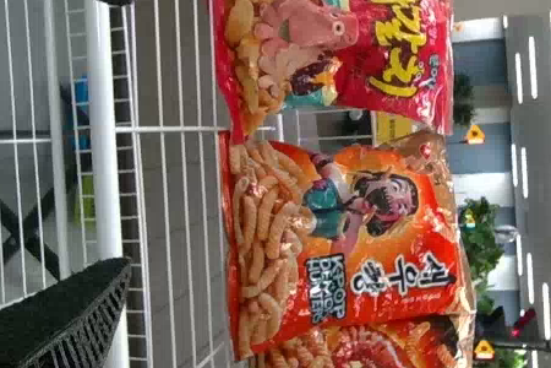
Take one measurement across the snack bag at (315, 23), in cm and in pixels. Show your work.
Physical span ≈ 20.7 cm
Opposite edges: (213, 28), (451, 18)
Apparent span = √((451 - 213)² + (28 - 18)²) = 238 px
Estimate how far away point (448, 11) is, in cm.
43.3
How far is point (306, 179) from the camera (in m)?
0.389
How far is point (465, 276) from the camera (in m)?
0.426
